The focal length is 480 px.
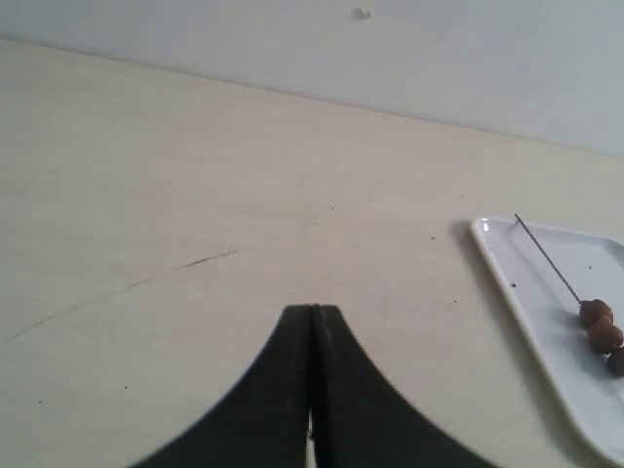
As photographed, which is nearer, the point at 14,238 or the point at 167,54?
the point at 14,238

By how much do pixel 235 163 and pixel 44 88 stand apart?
23.8 cm

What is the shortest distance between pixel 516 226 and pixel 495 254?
2.76 inches

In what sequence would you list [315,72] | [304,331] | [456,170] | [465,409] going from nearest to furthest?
[304,331] → [465,409] → [456,170] → [315,72]

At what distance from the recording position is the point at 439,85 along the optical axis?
70.2 cm

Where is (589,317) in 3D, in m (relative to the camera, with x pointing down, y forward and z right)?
(0.090, 0.414, 0.238)

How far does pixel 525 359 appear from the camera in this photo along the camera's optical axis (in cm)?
36.9

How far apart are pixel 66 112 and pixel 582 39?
667mm

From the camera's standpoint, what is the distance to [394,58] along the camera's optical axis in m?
0.674

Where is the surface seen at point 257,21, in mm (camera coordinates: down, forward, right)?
(-250, 635, -69)

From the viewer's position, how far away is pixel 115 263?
13.93 inches

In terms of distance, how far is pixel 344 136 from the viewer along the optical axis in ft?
2.019

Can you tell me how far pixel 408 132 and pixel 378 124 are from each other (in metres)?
0.042

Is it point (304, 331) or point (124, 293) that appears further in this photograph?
point (124, 293)

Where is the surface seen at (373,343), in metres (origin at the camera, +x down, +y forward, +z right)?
(0.095, 0.347, 0.046)

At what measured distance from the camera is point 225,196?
45.2 centimetres

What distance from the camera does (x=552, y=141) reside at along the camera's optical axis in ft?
2.484

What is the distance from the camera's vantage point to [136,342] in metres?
0.305

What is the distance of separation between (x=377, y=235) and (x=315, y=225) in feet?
0.199

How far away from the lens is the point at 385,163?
58.0 cm

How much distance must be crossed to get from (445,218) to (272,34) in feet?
1.121

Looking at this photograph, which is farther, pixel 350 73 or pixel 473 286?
pixel 350 73

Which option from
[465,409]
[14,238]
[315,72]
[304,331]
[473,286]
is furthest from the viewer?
[315,72]
